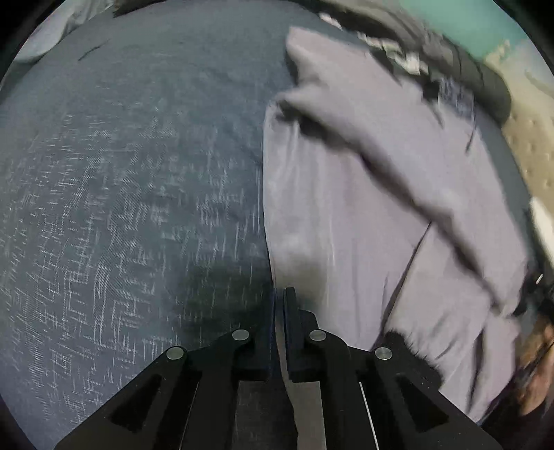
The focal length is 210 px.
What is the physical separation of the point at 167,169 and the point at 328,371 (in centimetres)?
16.1

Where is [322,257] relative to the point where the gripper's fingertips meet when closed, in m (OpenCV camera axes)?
(0.031, -0.019, 0.010)

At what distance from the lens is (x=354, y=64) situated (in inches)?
8.88

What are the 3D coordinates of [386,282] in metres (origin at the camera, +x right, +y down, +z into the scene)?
(0.082, 0.036, 0.143)

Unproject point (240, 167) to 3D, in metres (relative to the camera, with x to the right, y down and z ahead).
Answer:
(-0.028, -0.051, 0.155)

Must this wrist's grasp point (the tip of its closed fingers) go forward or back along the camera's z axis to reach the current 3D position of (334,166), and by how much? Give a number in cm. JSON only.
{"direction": "forward", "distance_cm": 2.8}

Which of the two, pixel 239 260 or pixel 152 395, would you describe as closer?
pixel 152 395

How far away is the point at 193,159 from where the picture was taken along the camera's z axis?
0.488 feet

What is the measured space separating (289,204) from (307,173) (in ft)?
0.096

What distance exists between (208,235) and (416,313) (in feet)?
0.564

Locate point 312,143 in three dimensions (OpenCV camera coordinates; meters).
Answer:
(0.028, -0.073, 0.160)

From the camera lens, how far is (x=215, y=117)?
0.539 feet

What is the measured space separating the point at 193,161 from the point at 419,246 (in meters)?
0.201

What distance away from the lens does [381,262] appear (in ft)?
0.479

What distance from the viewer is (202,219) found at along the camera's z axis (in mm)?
141

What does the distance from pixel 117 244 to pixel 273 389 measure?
0.145 metres

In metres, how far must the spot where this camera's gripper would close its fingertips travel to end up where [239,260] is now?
0.032

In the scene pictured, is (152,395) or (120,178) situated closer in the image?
(152,395)

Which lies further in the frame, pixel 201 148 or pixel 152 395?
pixel 201 148

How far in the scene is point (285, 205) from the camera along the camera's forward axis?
0.145m

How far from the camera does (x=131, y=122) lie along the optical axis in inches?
5.70

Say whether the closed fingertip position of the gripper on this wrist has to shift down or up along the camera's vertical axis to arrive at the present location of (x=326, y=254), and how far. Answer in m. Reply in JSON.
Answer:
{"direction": "up", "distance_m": 0.021}

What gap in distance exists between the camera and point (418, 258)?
15.4cm

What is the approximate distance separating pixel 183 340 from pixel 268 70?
28.6 cm

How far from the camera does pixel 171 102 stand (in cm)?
16.0
